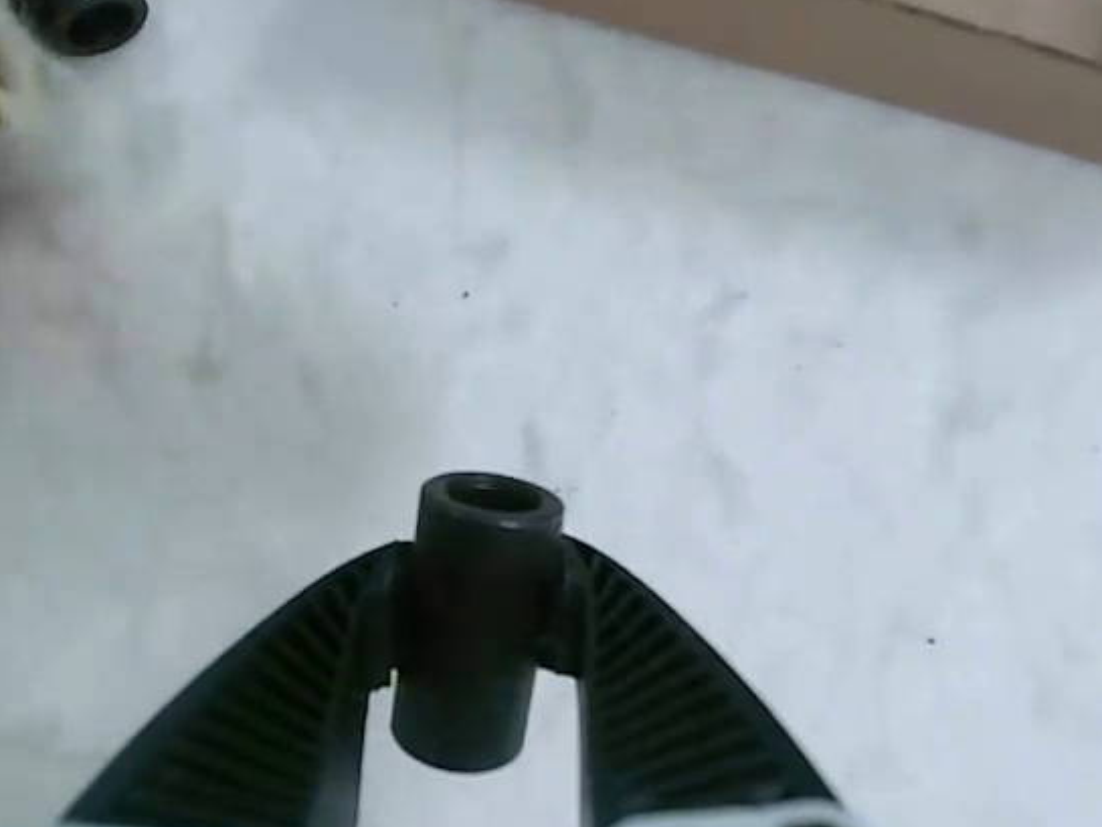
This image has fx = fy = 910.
<question>What's the dark sleeve's width?</question>
<answer>About 1.9 centimetres.</answer>
<question>From where this photo was taken, how far away is the white table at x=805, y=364?</question>
<answer>Looks like 17.3 centimetres.</answer>
<question>What's the depth to the dark sleeve?</question>
<answer>The dark sleeve sits about 12.0 centimetres away.</answer>
